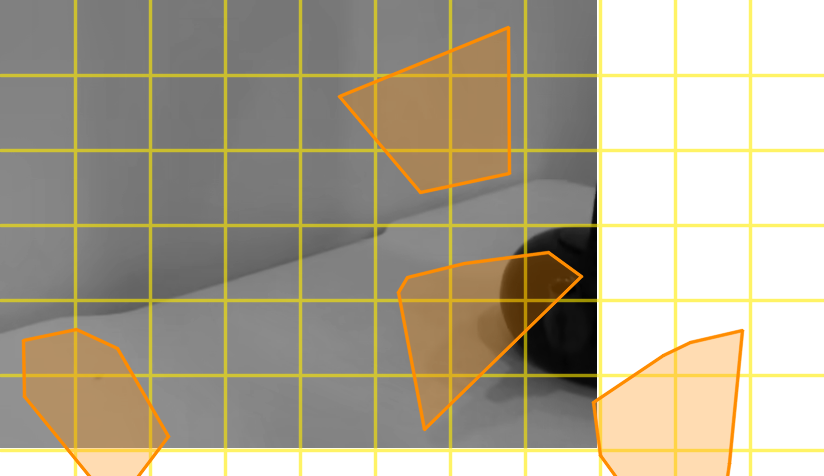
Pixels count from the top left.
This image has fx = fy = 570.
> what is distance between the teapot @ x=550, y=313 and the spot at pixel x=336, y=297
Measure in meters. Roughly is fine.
0.20 metres
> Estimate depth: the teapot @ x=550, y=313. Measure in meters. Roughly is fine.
0.34 metres
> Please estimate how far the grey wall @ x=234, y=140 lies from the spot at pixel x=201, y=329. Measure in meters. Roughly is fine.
0.17 metres
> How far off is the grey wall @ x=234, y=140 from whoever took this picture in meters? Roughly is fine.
0.51 metres
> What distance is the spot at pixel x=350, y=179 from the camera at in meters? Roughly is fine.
0.62 metres
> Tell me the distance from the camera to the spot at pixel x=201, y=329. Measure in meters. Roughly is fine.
0.44 metres
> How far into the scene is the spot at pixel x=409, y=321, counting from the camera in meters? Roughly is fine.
0.46 metres
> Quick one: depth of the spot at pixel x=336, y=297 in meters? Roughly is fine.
0.50 metres
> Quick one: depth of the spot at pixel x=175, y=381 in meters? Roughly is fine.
0.38 metres
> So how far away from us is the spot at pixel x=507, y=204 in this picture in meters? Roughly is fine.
0.77 metres
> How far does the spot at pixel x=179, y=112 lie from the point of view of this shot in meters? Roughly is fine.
0.47 metres
